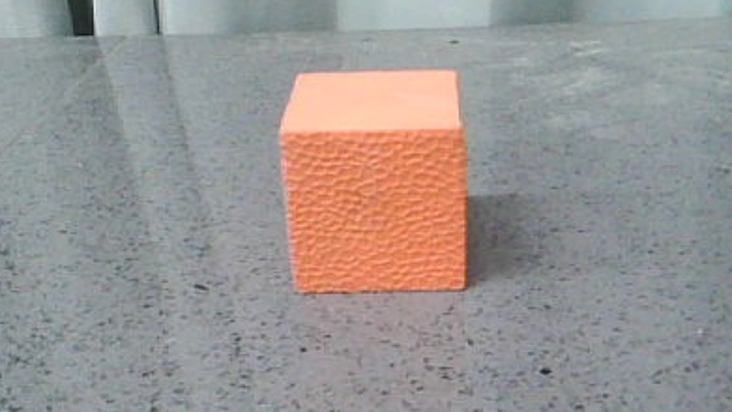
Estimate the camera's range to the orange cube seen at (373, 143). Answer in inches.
I'd say 11.4 inches.

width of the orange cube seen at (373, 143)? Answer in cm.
About 5.8 centimeters.

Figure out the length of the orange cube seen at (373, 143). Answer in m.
Roughly 0.081 meters at its longest.

